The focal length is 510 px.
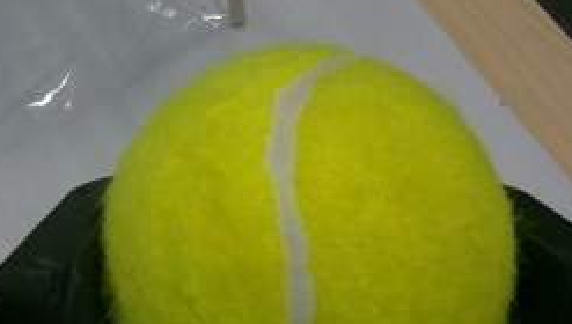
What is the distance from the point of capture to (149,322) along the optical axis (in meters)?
0.066

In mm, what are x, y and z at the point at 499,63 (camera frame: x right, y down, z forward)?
(150, -69, 368)

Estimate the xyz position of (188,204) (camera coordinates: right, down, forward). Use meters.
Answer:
(-0.013, 0.005, 0.064)

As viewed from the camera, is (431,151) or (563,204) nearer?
(431,151)

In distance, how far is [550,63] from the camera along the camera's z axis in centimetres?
37.6

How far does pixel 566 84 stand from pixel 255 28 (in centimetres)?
22.5

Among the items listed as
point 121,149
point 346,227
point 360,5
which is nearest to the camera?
point 346,227

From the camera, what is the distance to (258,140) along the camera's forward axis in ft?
0.210

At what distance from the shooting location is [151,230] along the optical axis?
0.066 meters

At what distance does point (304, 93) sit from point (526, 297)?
0.160 ft

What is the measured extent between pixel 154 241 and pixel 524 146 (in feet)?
1.010

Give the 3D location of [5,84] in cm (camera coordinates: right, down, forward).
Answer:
(-16.6, -4.6, 28.7)

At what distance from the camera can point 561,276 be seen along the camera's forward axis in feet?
0.239

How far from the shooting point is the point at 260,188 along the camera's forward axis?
2.41 inches

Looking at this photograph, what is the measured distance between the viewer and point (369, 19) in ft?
1.119

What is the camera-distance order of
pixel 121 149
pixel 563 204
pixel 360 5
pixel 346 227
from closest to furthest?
pixel 346 227 < pixel 121 149 < pixel 563 204 < pixel 360 5

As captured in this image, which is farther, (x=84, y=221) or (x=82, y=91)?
(x=82, y=91)

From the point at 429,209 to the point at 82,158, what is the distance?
9.97 inches

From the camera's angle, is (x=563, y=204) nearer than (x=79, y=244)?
No

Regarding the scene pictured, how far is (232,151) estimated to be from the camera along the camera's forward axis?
6.4 centimetres

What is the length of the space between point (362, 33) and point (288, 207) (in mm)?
294

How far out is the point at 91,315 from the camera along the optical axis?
0.237 feet
